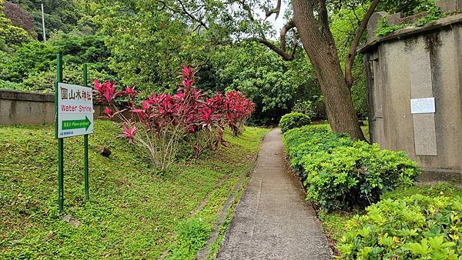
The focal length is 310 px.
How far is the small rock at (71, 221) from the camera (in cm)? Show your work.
Edge pixels: (63, 215), (80, 225)
True span ~ 19.4 cm
Span in the image = sqrt((80 - 63)**2 + (225 - 215)**2) = 20 px
Distance from the camera = focal length * true span / span in the image = 310 * 19.4 / 20 = 300.7 cm
